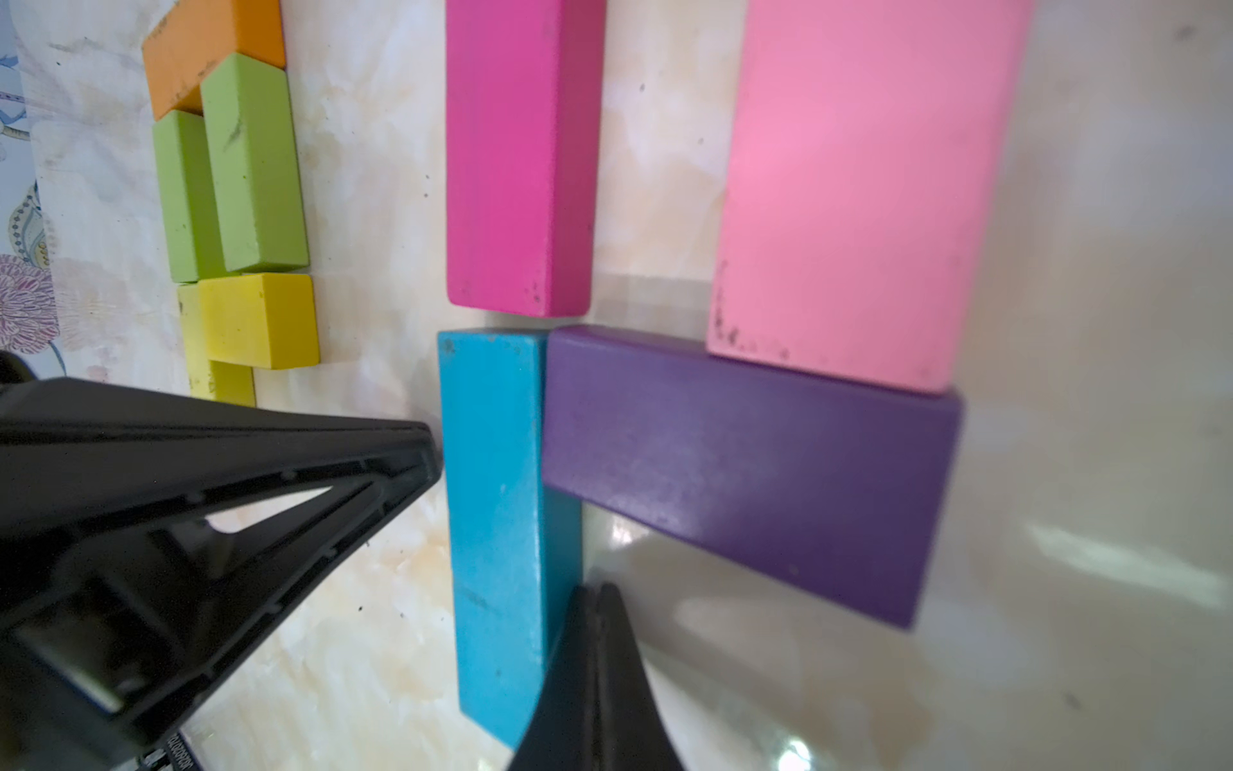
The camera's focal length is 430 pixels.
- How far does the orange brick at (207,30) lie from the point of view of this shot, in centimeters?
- 14.2 centimeters
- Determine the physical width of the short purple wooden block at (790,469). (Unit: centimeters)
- 2.8 centimeters
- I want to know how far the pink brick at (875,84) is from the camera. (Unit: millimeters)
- 50 millimeters
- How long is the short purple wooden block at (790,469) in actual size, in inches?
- 2.3 inches
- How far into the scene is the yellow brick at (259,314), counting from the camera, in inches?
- 5.7 inches
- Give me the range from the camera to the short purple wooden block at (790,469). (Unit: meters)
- 0.060 meters
